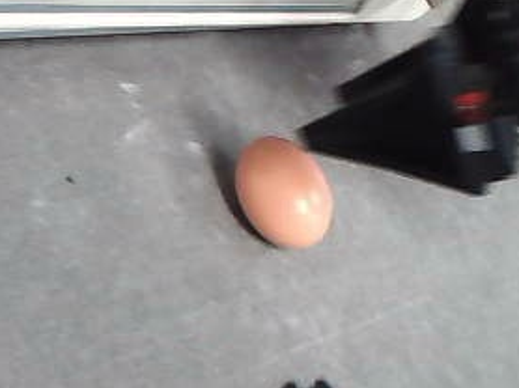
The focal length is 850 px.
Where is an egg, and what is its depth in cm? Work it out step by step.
Position in the image: (282, 191)
Endpoints: (257, 141), (309, 244)
Apparent size = sqrt((309 - 257)^2 + (244 - 141)^2) = 115 px
True size: about 5.7 cm
Distance = focal length * true size / apparent size = 850 * 5.7 / 115 = 42.1 cm
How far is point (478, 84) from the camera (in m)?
0.357
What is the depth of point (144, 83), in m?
0.434
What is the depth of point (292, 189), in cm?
40.5
